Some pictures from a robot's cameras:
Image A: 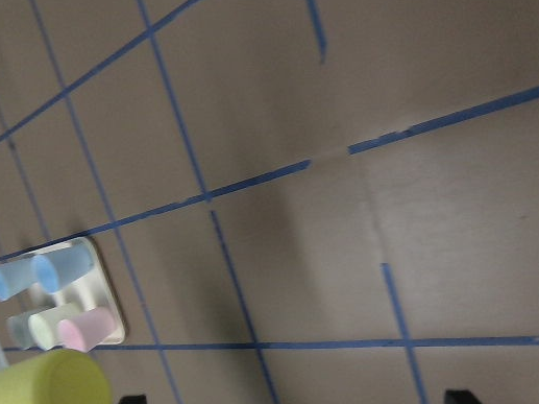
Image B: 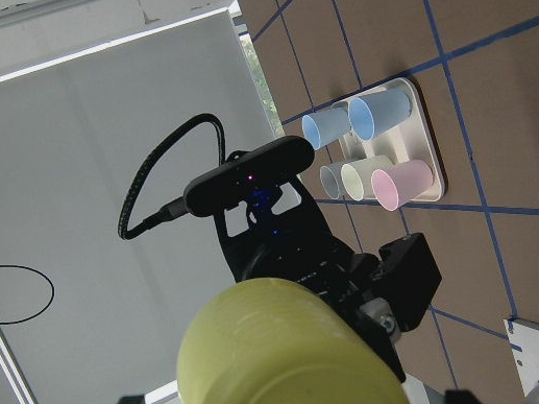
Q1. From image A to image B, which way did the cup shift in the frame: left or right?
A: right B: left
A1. A

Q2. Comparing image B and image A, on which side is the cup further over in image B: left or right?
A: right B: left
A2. A

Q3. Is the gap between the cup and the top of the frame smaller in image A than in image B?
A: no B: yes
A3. A

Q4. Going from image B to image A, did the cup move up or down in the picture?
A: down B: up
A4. A

